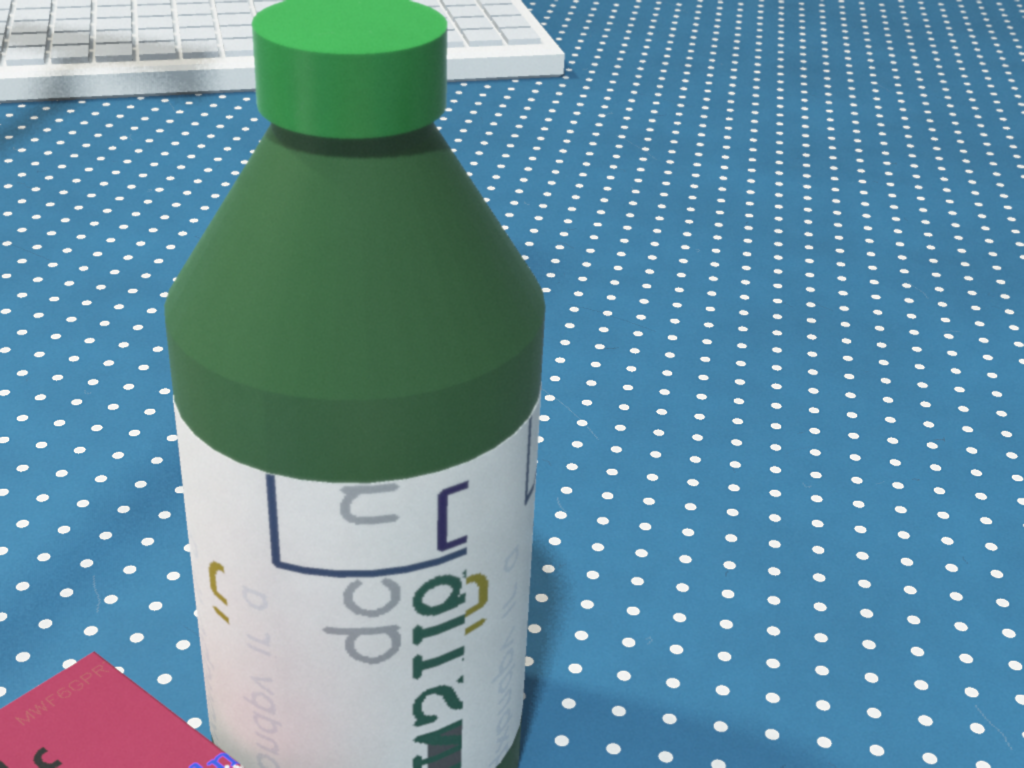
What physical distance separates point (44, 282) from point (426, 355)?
29.5cm

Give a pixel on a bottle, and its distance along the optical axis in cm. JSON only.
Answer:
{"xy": [358, 415], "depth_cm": 21.0}

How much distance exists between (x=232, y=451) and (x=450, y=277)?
45 mm

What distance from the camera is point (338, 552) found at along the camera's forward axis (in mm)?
224

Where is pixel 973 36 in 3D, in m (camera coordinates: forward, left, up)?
(0.739, -0.250, 0.188)

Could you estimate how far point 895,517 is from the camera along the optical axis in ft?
1.220

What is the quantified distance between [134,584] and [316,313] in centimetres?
15.5

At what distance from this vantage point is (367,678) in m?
0.240

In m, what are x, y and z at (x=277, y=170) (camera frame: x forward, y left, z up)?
(0.212, 0.036, 0.033)

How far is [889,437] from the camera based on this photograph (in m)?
0.405

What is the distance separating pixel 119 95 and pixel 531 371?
441 mm

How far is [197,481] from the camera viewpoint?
9.15 inches

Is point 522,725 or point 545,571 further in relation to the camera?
point 545,571

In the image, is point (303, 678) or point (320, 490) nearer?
point (320, 490)

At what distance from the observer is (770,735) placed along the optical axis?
0.303 m

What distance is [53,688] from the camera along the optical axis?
0.271 metres

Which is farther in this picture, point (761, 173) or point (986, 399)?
point (761, 173)

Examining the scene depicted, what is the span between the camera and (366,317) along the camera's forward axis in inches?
8.22
